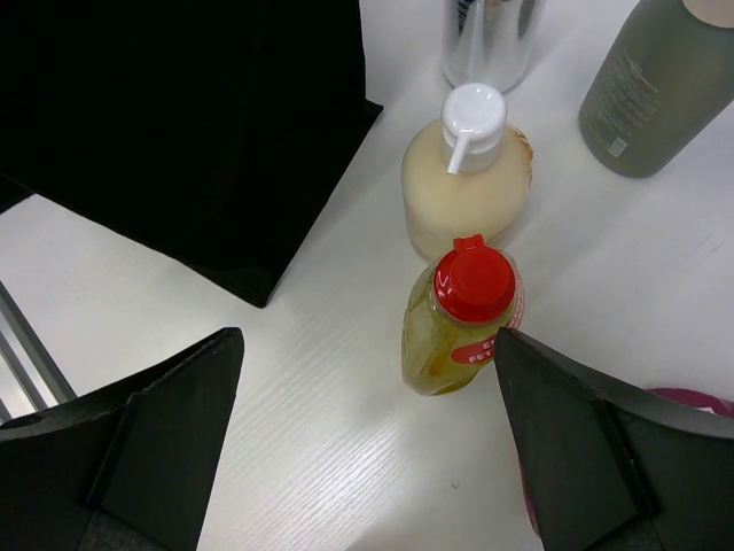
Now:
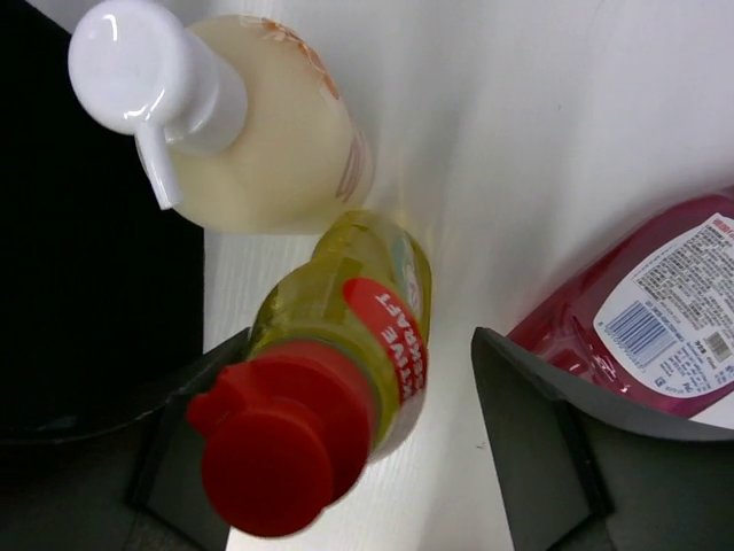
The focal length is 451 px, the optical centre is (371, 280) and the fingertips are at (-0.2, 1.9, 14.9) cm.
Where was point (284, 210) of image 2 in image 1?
[466, 226]
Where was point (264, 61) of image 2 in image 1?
[511, 147]
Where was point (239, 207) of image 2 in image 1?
[446, 206]
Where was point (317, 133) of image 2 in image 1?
[511, 196]
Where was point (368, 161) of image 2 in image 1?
[510, 237]
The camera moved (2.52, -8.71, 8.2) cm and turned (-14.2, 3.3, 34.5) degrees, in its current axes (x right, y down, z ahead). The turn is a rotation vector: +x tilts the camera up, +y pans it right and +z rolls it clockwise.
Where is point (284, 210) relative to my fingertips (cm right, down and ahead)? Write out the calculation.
Same point in image 1: (466, 226)
Lens distortion: small
With the camera's turn undone = (466, 226) rotated by (14.2, -3.3, -34.5) degrees = (362, 73)
Shift in y = 73 − 210 = -137 px
Pixels from centre = 73 − 280 = -207 px
Depth = (focal length × move down − pixels from centre × move ahead) ÷ shift = (451 × (-8.71) − (-207) × 8.2) ÷ (-137) = (-3928.21 − (-1697.4)) ÷ (-137) = -2230.81 ÷ (-137) = 16.3 cm
Right of the camera = (x − centre x) × depth ÷ focal length = (284 − 371) × 16.3 ÷ 451 = -3.1 cm
Down from the camera = (y − centre y) × depth ÷ focal length = (210 − 280) × 16.3 ÷ 451 = -2.5 cm
Offset = (right, down, depth) − fingertips = (-3.1, -2.5, 16.3) − (-0.2, 1.9, 14.9) = (-2.9, -4.4, 1.4) cm
Between the fingers? no
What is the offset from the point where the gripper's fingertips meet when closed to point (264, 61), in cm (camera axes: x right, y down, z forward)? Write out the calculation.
Same point in image 1: (511, 147)
Lens distortion: small
With the camera's turn undone = (511, 147) rotated by (14.2, -3.3, -34.5) degrees = (354, -36)
Shift in y = -36 − 61 = -97 px
Pixels from centre = -36 − 280 = -316 px
Depth = (focal length × move down − pixels from centre × move ahead) ÷ shift = (451 × (-8.71) − (-316) × 8.2) ÷ (-97) = (-3928.21 − (-2591.2)) ÷ (-97) = -1337.01 ÷ (-97) = 13.8 cm
Right of the camera = (x − centre x) × depth ÷ focal length = (264 − 371) × 13.8 ÷ 451 = -3.3 cm
Down from the camera = (y − centre y) × depth ÷ focal length = (61 − 280) × 13.8 ÷ 451 = -6.7 cm
Offset = (right, down, depth) − fingertips = (-3.3, -6.7, 13.8) − (-0.2, 1.9, 14.9) = (-3.1, -8.6, -1.1) cm
Between the fingers? no
